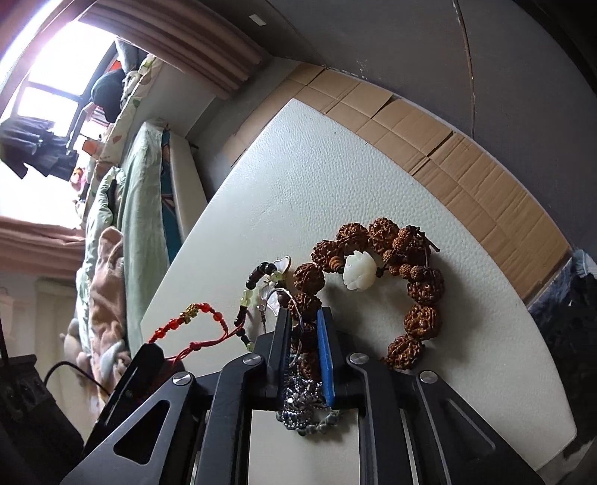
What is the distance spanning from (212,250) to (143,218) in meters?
0.499

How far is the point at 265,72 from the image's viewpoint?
107.4 centimetres

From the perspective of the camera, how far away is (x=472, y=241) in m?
0.090

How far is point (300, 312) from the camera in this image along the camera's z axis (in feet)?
0.417

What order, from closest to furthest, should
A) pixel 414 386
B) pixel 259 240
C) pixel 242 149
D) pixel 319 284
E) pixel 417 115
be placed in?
pixel 414 386
pixel 319 284
pixel 259 240
pixel 417 115
pixel 242 149

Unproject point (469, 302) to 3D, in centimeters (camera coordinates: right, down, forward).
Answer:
(8.1, 2.2, 8.8)

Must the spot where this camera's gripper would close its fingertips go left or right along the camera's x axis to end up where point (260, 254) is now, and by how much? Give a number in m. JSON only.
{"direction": "left", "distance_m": 0.033}

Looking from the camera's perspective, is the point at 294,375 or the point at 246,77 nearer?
the point at 294,375

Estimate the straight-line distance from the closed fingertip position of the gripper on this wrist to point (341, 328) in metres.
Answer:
0.023

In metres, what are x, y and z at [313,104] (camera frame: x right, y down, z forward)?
(0.047, -0.624, 0.789)

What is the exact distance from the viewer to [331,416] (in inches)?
4.56

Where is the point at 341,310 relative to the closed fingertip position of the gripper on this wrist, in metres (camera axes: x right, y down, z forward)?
(0.022, -0.005, 0.002)

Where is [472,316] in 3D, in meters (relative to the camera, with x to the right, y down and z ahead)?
(0.082, 0.029, 0.086)

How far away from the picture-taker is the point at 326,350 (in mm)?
83

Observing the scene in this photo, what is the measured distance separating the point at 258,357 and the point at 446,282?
3.64 inches

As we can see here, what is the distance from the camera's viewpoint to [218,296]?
204 mm

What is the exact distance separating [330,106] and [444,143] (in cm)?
45.5

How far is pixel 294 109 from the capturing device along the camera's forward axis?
0.183 metres

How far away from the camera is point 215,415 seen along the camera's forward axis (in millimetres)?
49

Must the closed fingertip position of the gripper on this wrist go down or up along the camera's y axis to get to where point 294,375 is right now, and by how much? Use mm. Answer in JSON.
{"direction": "down", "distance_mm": 40}

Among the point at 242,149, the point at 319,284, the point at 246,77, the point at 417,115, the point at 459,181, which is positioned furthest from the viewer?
the point at 246,77

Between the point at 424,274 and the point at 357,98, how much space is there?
2.722 feet

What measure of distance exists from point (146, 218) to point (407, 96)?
0.880 metres

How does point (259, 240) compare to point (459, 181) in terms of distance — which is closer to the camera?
point (259, 240)

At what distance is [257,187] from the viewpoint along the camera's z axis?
0.193m

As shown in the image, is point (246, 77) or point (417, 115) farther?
point (246, 77)

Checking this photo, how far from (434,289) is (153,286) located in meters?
0.515
